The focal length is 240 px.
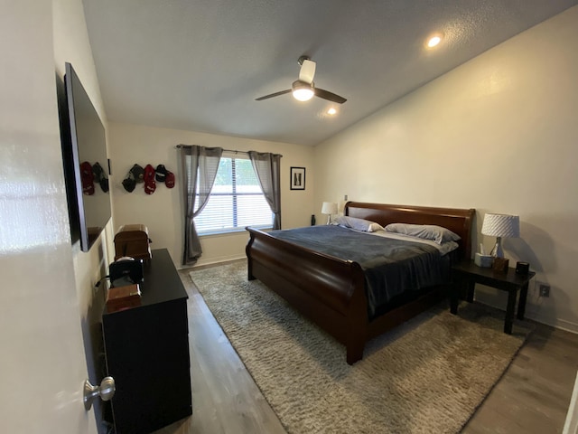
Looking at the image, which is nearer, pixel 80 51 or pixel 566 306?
pixel 80 51

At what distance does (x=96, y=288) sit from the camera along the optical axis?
5.62 feet

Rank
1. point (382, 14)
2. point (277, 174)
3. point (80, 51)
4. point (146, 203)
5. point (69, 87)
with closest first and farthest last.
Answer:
point (69, 87) < point (80, 51) < point (382, 14) < point (146, 203) < point (277, 174)

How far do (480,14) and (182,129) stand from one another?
13.2 ft

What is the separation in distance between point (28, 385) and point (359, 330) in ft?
6.52

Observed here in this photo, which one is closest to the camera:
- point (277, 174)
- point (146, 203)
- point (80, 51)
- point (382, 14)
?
point (80, 51)

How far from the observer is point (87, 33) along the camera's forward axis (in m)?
1.96

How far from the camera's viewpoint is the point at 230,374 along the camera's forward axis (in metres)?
1.90

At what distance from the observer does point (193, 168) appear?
4.07 m

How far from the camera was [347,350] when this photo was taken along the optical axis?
1972 mm

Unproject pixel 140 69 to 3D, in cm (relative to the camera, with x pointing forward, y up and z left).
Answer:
(251, 152, 153)

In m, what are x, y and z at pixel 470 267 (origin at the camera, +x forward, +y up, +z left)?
(2.72, -0.56, -2.03)

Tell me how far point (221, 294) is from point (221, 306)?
1.13ft

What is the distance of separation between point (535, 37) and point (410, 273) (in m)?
2.81

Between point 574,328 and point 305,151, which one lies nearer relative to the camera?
point 574,328

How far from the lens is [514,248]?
2.78m

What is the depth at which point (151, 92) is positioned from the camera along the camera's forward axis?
2936mm

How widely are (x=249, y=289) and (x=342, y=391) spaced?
6.19ft

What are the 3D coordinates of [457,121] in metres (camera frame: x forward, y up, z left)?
(3.17, 1.24, -2.20)

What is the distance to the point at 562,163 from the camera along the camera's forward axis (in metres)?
2.44

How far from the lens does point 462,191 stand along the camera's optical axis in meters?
3.20

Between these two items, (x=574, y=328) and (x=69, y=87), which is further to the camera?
(x=574, y=328)

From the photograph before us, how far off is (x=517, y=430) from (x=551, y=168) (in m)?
2.45
